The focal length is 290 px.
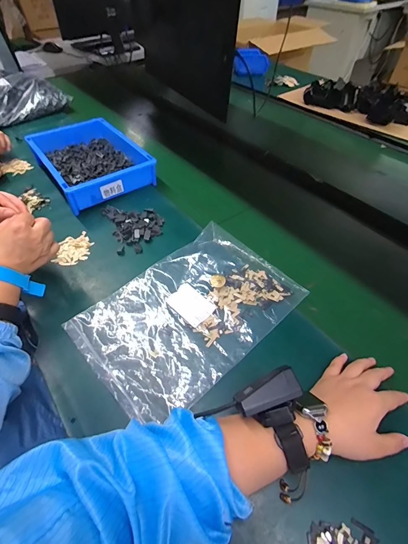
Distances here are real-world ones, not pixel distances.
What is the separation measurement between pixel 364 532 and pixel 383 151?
89.5cm

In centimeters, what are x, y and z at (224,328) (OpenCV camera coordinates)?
(3.2, 8.7, 44.8)

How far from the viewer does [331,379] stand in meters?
0.369

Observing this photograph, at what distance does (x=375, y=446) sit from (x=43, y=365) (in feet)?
1.413

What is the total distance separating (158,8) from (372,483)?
3.881 feet

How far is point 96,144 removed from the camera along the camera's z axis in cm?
82.1

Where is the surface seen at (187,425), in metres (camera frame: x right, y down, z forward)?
(-0.016, 0.155, 0.297)

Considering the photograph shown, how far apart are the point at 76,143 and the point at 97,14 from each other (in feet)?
3.572

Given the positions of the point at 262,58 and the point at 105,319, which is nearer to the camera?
the point at 105,319

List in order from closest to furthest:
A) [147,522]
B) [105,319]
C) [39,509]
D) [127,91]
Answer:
[39,509]
[147,522]
[105,319]
[127,91]

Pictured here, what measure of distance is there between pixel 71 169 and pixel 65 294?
1.205ft

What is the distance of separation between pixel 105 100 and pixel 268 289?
1491 mm

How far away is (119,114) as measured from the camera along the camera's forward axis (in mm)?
1539

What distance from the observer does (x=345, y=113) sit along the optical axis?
989 mm

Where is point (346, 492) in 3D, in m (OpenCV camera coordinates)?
(0.154, 0.239, 0.318)

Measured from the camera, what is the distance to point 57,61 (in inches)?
56.75

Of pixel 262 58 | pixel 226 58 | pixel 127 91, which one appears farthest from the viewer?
pixel 127 91

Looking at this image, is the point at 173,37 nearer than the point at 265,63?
Yes

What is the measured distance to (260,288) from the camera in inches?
19.45

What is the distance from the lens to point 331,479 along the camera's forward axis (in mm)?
325

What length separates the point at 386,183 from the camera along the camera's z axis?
77.5 cm

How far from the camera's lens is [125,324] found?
458mm
